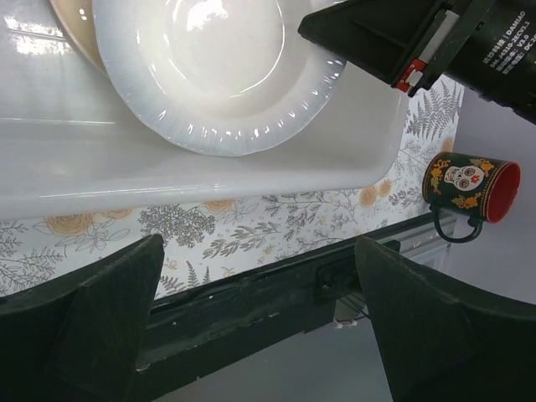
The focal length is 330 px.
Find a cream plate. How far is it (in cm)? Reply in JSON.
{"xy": [77, 29], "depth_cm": 24.7}
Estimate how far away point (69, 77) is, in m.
0.257
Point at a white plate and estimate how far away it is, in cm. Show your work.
Location: (222, 75)
Edge pixels: (110, 77), (338, 77)
Span in the image = 338 - 110 = 228 px
True span ≈ 16.1 cm
Distance = focal length · true span / span in the image = 330 · 16.1 / 228 = 23.3 cm
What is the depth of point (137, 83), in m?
0.221
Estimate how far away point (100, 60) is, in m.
0.255
